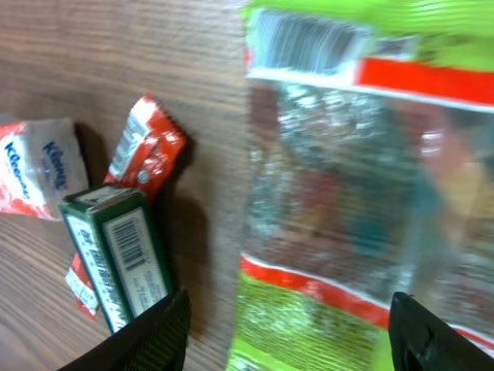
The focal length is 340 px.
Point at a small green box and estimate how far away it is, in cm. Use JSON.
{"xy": [105, 212], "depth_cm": 13.7}
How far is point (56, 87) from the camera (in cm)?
18.4
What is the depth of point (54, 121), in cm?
17.2
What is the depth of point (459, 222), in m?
0.103
